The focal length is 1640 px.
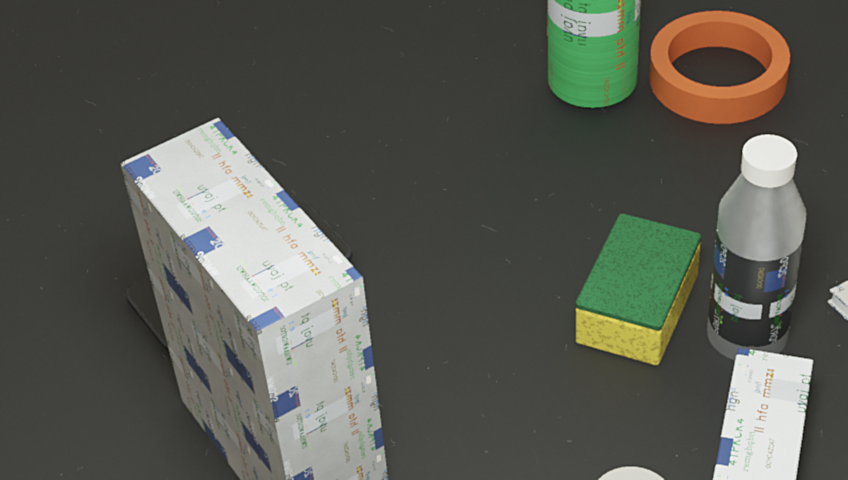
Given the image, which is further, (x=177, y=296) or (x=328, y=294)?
(x=177, y=296)

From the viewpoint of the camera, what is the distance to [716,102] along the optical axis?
117.4 cm

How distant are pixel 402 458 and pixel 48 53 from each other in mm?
496

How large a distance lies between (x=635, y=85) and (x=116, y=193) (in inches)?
15.26

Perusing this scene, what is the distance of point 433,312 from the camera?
1076 millimetres

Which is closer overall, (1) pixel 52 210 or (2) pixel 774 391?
(2) pixel 774 391

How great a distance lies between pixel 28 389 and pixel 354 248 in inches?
9.28

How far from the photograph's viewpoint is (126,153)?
3.947ft

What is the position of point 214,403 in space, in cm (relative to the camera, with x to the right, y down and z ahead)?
(-12.2, 9.5, 95.6)

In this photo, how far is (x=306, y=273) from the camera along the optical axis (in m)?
0.82

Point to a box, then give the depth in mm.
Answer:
(257, 313), 805 mm

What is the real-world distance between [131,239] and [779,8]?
53.1 cm

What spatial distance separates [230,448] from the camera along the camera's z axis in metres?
0.97

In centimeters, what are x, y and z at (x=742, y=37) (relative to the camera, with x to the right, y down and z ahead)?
(24.0, -15.3, 123.4)

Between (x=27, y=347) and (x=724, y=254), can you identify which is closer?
(x=724, y=254)

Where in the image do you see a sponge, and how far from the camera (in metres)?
(637, 288), 1.027 metres

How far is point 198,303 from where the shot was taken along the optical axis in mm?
878

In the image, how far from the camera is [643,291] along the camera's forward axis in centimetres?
102.5

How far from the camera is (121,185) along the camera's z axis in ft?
3.87
